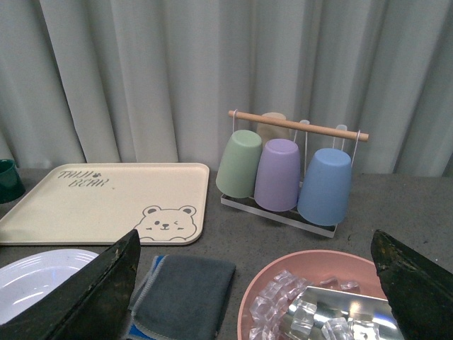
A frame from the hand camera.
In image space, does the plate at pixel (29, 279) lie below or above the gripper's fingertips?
Below
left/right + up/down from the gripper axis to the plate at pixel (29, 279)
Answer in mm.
Left: 290 mm, then down: 260 mm
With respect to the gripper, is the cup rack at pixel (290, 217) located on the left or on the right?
Right
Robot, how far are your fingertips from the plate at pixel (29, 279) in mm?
434 mm
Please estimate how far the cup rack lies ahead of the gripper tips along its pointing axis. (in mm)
331 mm
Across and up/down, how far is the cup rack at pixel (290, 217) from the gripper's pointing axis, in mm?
Right: 107 mm, then down: 259 mm
